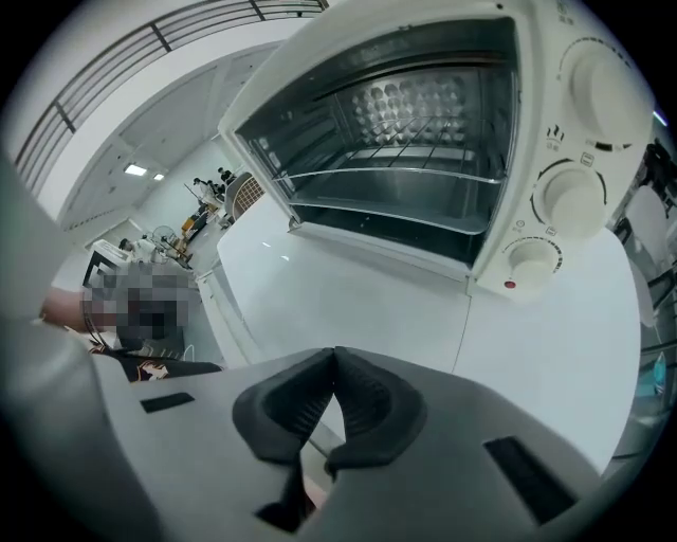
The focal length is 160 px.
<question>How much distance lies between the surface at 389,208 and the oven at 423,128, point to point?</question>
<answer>0.239 m</answer>
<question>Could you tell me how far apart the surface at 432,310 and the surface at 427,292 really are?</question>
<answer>0.025 m</answer>
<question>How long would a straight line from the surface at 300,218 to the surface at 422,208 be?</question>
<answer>0.244 m</answer>
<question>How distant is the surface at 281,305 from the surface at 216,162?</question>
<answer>6.791 m</answer>
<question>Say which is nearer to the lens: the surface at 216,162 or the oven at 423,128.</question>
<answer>the oven at 423,128</answer>
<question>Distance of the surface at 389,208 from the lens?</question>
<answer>0.173 m</answer>
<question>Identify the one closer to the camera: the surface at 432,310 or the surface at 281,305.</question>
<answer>the surface at 432,310</answer>
